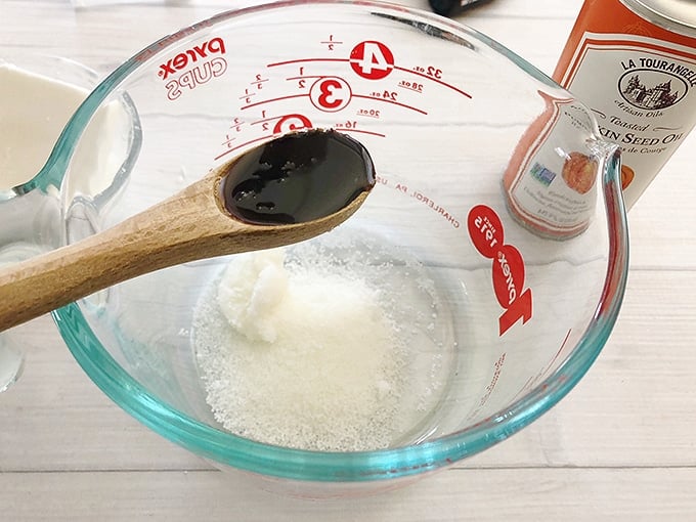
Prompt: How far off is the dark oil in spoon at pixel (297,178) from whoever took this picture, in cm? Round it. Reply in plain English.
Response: The range from the camera to the dark oil in spoon at pixel (297,178) is 31 centimetres.

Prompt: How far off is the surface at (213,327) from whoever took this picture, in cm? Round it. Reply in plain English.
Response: The range from the camera to the surface at (213,327) is 36 centimetres.

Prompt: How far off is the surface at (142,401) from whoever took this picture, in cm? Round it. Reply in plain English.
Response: The range from the camera to the surface at (142,401) is 28 centimetres.

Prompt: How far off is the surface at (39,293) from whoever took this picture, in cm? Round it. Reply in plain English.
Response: The range from the camera to the surface at (39,293) is 28 centimetres.

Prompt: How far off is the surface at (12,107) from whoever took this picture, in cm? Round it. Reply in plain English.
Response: The range from the camera to the surface at (12,107) is 41 centimetres.

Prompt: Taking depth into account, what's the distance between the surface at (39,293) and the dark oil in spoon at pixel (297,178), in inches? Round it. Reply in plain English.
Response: The direct distance between the surface at (39,293) and the dark oil in spoon at pixel (297,178) works out to 3 inches.

